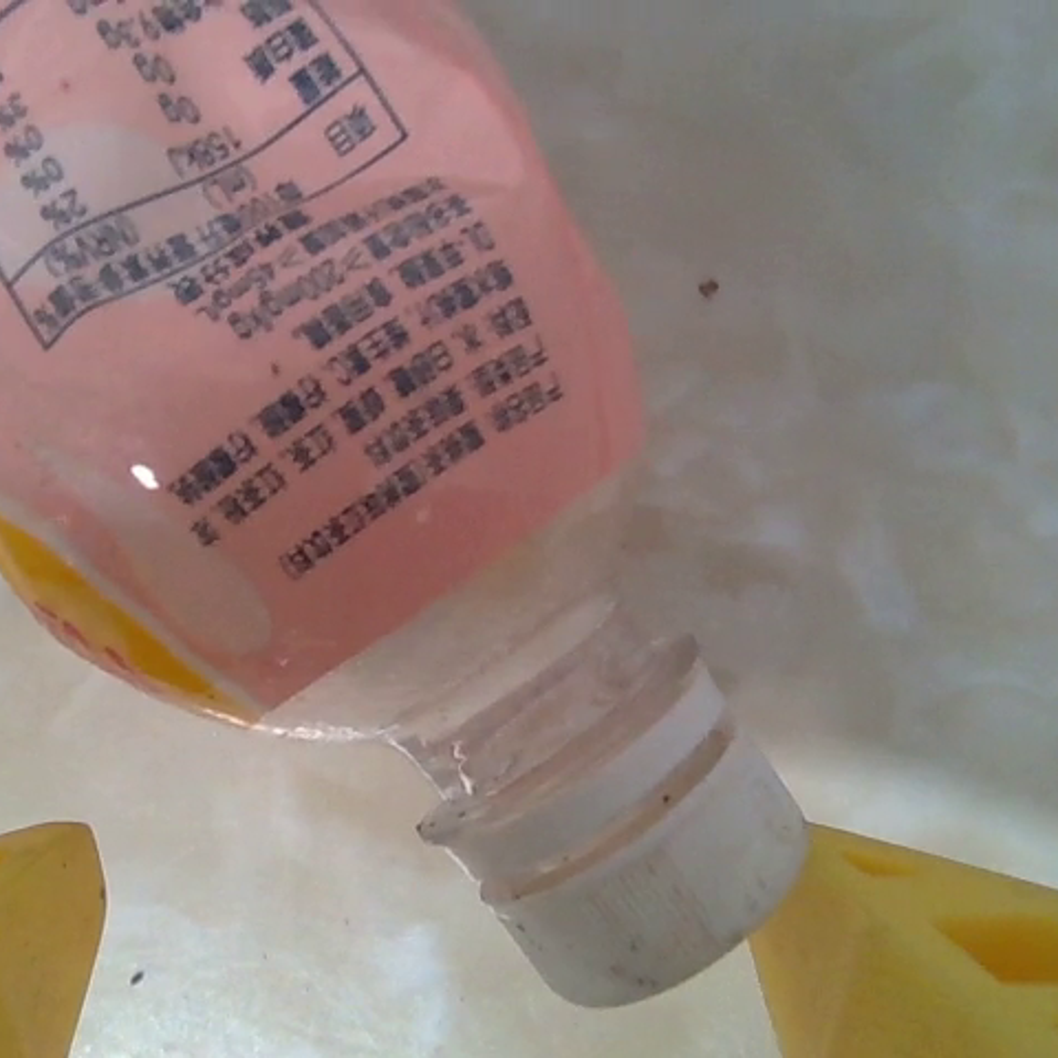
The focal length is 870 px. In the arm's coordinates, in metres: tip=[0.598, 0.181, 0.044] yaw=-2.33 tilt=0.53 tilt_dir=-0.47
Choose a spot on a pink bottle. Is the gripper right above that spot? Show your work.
Pink bottle: at (265, 333)
Spot straight below the gripper: (453, 803)
Error right in the picture ~ -0.005 m
Error up in the picture ~ 0.048 m
Picture right, in the arm's axes = (cos(yaw), sin(yaw)) = (cos(-2.33), sin(-2.33)) = (-0.688, -0.725)
Picture up, in the arm's axes = (-sin(yaw), cos(yaw)) = (0.725, -0.688)
Move = error right * picture right + error up * picture up = -0.005 * (-0.688, -0.725) + 0.048 * (0.725, -0.688) = (0.038, -0.029) m
Target = tip + move = (0.598, 0.181) + (0.038, -0.029) = (0.636, 0.152) m
Distance to move = sqrt(0.038**2 + (-0.029)**2) = 0.048 m
Lined up (within 0.02 m)? 0.048 >= 0.02, so no
